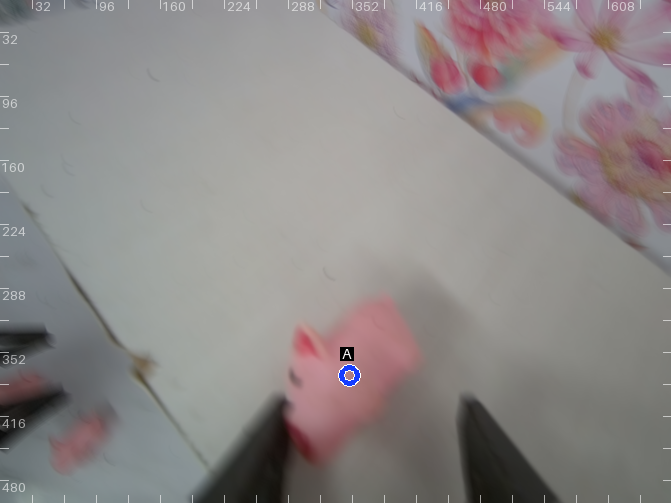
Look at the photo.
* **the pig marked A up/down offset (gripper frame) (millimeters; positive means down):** -20
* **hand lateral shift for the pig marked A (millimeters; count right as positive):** -5
